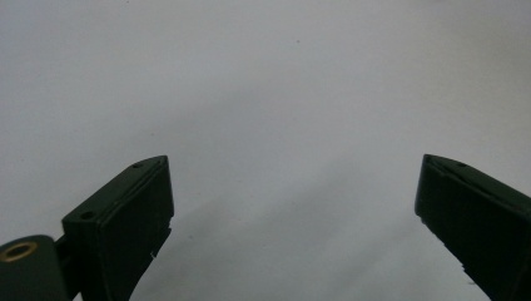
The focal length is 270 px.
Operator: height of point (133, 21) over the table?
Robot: 0.0 cm.
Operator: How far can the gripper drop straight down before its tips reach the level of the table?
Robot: 2.1 cm.
